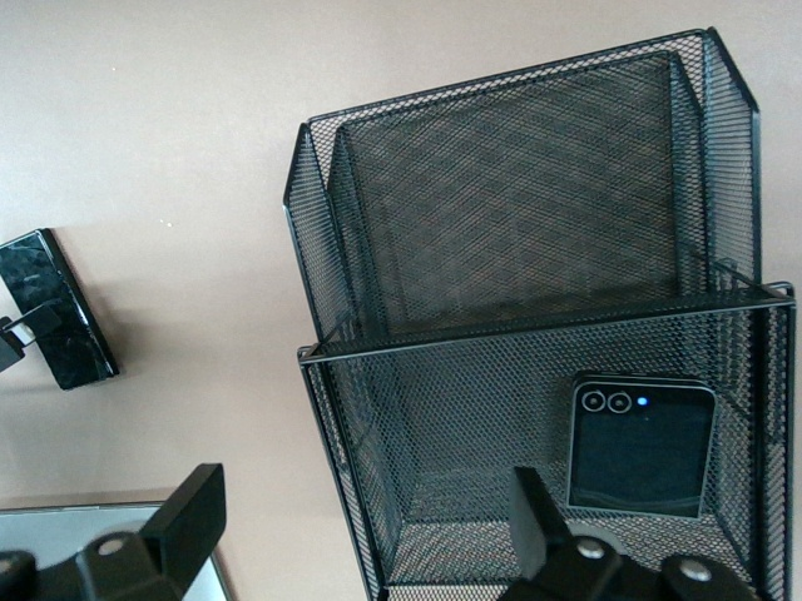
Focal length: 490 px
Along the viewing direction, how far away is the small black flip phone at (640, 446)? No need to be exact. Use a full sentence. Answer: The small black flip phone at (640, 446) sits about 26 centimeters away.
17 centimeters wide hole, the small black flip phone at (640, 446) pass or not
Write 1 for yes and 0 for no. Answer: 1
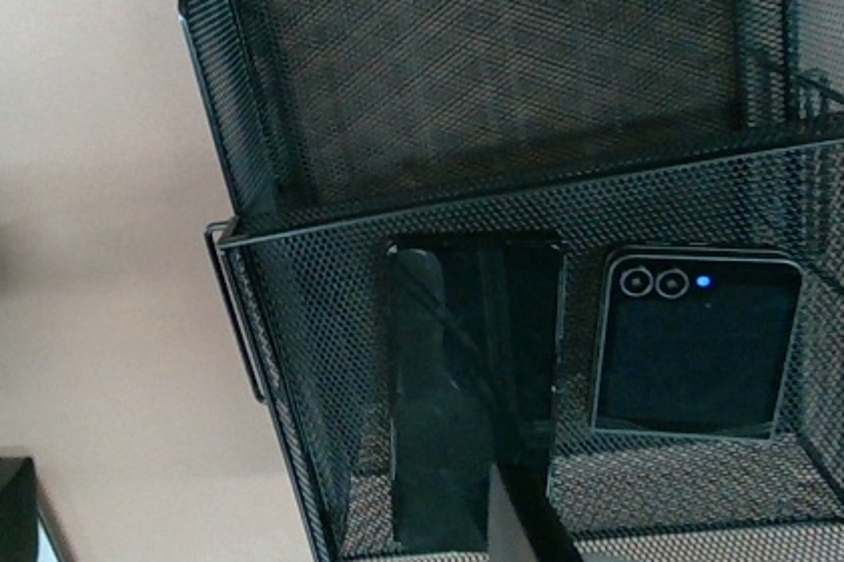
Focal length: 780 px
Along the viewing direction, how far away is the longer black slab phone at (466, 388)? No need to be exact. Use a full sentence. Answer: The longer black slab phone at (466, 388) sits about 33 centimeters away.
